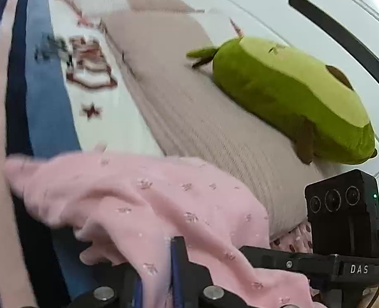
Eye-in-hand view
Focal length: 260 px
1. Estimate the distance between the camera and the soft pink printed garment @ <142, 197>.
12.5cm.
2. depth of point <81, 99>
35.8cm.
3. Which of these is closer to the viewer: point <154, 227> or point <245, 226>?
Point <154, 227>.
